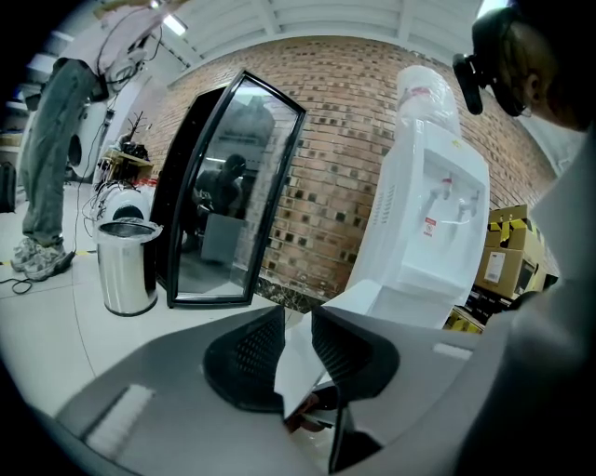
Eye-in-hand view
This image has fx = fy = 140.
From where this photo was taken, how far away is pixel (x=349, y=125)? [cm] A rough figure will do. Depth: 65 cm.
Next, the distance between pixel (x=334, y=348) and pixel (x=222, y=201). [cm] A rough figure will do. Around 56 cm, point to point.
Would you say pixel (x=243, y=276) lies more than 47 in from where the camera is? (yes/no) no
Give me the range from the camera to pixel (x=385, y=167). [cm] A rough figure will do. Estimated at 45 cm.
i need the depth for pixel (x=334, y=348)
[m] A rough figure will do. About 0.07 m.
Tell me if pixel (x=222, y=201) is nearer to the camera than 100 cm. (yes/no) yes
